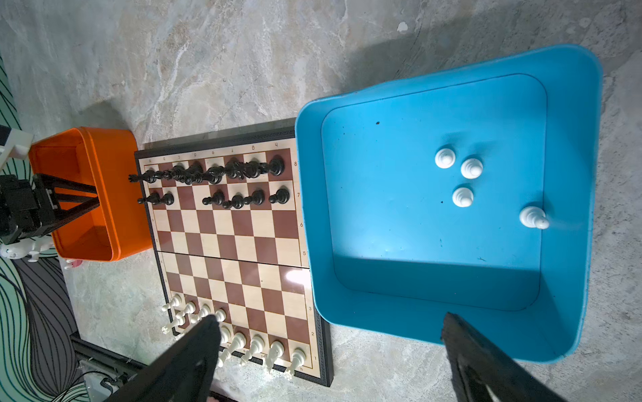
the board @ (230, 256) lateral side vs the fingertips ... left
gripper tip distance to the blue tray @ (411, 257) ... 15.2 cm
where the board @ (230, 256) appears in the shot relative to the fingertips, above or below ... above
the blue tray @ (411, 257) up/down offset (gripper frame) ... down 6.1 cm
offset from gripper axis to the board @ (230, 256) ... left 12.7 cm, down 10.9 cm
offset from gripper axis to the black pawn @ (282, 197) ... left 4.8 cm, down 2.1 cm
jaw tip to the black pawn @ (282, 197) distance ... 16.4 cm
